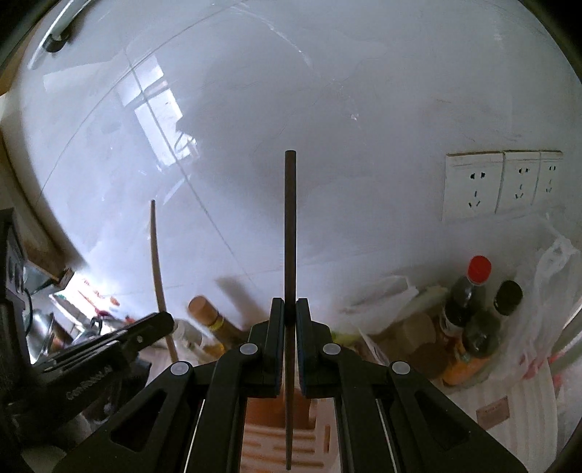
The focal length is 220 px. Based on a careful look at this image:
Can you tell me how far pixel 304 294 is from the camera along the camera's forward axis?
327mm

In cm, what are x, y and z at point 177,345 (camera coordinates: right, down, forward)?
(-20.2, 17.4, 33.5)

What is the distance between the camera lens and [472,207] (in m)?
0.21

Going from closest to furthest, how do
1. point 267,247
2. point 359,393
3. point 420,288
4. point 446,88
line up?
point 359,393 → point 446,88 → point 267,247 → point 420,288

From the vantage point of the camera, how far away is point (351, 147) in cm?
18.4

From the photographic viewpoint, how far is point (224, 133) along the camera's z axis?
0.592ft

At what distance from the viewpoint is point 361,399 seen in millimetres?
50

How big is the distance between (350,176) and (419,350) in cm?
24.1

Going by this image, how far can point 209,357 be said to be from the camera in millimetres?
342

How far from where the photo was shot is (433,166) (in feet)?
0.61

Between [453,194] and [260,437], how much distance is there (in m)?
0.33

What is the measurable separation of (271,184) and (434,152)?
166 millimetres

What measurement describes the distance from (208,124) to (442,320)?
0.39 metres

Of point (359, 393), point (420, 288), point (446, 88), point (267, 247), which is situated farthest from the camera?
point (420, 288)

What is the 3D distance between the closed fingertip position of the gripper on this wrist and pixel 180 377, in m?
0.08

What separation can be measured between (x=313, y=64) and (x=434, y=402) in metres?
0.21

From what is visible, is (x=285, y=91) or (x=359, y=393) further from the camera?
(x=285, y=91)

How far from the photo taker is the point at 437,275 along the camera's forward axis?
0.29 metres

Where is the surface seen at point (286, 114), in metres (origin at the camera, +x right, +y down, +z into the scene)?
(-0.005, -0.112, 0.169)

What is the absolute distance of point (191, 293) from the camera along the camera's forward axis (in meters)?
0.35

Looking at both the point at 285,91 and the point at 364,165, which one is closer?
the point at 285,91

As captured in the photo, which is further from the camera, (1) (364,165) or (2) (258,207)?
(2) (258,207)

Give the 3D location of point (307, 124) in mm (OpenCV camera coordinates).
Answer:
(13, -104, 174)

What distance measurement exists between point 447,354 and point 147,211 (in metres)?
0.44

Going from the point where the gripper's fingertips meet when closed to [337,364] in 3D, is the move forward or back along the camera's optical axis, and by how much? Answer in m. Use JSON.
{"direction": "back", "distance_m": 0.062}

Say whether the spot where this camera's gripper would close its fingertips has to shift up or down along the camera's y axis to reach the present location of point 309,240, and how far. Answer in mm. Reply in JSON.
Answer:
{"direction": "up", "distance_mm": 44}

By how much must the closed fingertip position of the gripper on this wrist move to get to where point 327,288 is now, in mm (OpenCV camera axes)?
(48, 23, 187)
